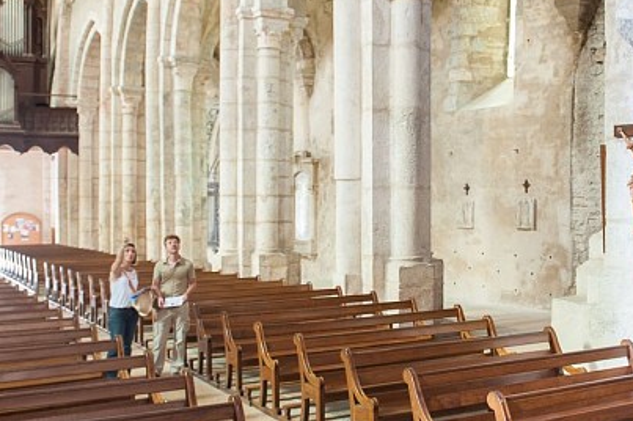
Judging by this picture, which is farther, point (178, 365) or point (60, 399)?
point (178, 365)

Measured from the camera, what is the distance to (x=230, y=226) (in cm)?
1688

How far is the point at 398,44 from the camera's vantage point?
11.3 metres

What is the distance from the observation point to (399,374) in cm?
637

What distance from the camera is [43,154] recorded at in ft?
126

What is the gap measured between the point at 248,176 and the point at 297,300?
20.9 feet

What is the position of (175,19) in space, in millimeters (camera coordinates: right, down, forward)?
(-3020, -4110, 20302)

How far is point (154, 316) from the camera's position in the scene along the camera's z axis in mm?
9586

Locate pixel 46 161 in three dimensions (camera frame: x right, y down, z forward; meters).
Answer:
(-10.90, -1.95, 38.25)

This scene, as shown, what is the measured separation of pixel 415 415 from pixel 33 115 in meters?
28.5

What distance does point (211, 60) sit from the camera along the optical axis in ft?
95.4

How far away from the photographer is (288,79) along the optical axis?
16.1 meters

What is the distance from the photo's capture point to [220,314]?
9.28 meters

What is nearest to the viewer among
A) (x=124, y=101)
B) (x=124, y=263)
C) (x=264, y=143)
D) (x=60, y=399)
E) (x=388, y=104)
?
(x=60, y=399)

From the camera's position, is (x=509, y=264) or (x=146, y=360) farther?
(x=509, y=264)

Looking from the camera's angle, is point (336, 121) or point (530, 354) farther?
point (336, 121)

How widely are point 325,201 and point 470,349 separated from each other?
1652 cm

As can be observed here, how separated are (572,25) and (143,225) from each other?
1495cm

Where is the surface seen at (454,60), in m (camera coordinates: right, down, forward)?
(2.84, -3.06, 18.47)

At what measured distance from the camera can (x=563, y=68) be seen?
617 inches

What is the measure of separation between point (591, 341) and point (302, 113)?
59.1ft

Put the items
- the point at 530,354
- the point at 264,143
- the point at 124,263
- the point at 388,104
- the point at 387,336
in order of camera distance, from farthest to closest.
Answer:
the point at 264,143 > the point at 388,104 > the point at 124,263 > the point at 387,336 > the point at 530,354

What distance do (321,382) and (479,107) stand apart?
12.6 m
